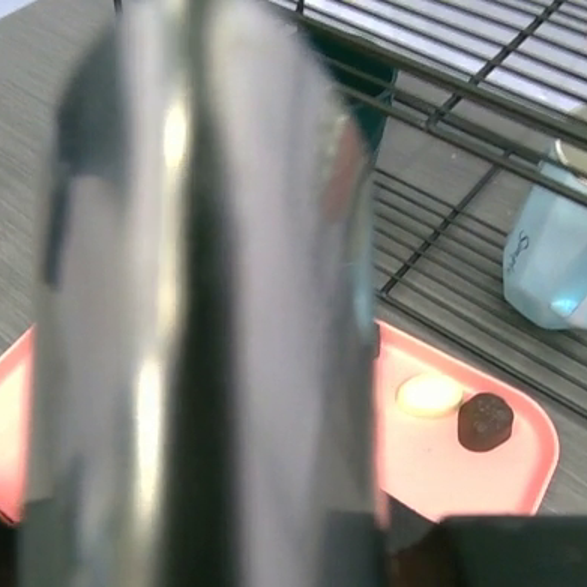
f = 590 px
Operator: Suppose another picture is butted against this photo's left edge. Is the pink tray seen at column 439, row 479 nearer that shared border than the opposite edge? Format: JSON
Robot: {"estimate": "no"}
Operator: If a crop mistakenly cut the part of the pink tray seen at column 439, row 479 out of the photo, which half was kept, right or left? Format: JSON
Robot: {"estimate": "left"}
